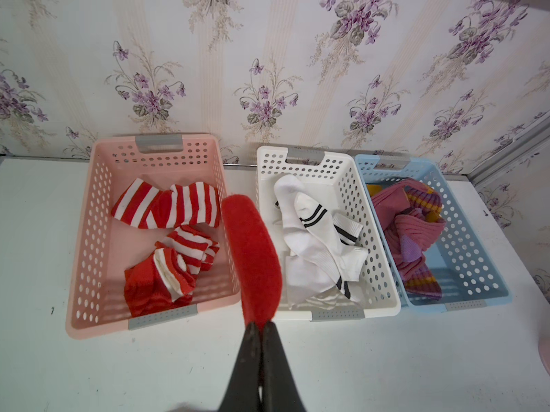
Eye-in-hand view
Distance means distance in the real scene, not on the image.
Measure how far the spot at pixel (x=43, y=213) and the spot at pixel (x=134, y=58) are from each other.
29.4 centimeters

Measure how far the spot at pixel (x=396, y=362) and the spot at pixel (x=375, y=253) are from each other.
16.9 centimeters

Measure how far the spot at pixel (x=463, y=278) and the spot at pixel (x=430, y=150) are from each other.
31.7 centimeters

How much more distant than the spot at pixel (x=125, y=227) is the spot at pixel (x=463, y=278)?
8.6 centimeters

Is it the spot at pixel (x=430, y=150) or the spot at pixel (x=396, y=362) that's farther from the camera?
the spot at pixel (x=430, y=150)

Say the depth of the spot at pixel (x=134, y=58).
34.6 centimeters

